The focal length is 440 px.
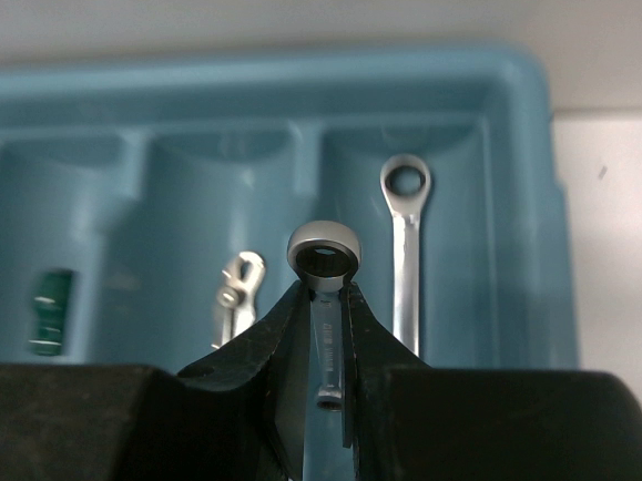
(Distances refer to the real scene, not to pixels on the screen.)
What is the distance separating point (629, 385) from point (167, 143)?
0.34m

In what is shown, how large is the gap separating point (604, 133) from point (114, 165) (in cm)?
36.3

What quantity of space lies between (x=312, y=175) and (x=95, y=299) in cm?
14.6

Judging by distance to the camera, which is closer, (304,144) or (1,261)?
(304,144)

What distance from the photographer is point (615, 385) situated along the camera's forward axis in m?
0.03

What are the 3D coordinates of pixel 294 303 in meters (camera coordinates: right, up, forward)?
(-0.007, -0.017, 0.119)

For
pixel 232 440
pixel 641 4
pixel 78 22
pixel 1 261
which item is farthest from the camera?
pixel 1 261

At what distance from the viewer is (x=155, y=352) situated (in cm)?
29.3

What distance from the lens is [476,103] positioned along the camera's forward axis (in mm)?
249

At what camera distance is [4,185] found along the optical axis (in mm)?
327

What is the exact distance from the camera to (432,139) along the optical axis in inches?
10.92

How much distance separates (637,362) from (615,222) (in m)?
0.09

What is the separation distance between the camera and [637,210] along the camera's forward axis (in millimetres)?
285

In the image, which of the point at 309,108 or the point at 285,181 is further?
the point at 285,181

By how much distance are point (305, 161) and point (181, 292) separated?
127 millimetres

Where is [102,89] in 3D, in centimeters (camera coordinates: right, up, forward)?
(-13.3, 9.2, 26.9)

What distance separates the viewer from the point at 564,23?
0.22 metres

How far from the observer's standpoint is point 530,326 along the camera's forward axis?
199 millimetres

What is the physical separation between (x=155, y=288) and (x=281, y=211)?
0.324 feet

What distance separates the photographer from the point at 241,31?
25.1 cm

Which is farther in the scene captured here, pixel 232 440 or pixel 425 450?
pixel 232 440

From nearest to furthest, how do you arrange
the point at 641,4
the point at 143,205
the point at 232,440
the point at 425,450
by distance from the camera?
the point at 425,450 < the point at 232,440 < the point at 641,4 < the point at 143,205

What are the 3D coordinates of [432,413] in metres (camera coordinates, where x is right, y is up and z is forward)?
(0.008, -0.013, 0.032)
